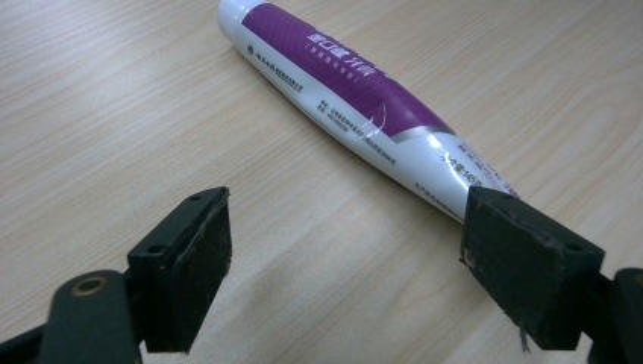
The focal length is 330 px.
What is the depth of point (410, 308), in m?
0.119
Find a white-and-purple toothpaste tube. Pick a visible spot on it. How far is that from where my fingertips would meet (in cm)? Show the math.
Where the fingertips would meet: pixel (349, 204), depth ~ 11.4 cm
White-and-purple toothpaste tube: pixel (358, 103), depth ~ 13.9 cm
Forward = object depth - fingertip depth = 13.9 - 11.4 = 2.5 cm
Right of the fingertips ~ 0.6 cm
Down from the fingertips ~ -4.0 cm
Straight-line distance = sqrt(forward**2 + right**2 + down**2) = sqrt(2.5**2 + 0.6**2 + (-4.0)**2) = 4.8 cm
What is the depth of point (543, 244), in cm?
6.5
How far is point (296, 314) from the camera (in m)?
0.119
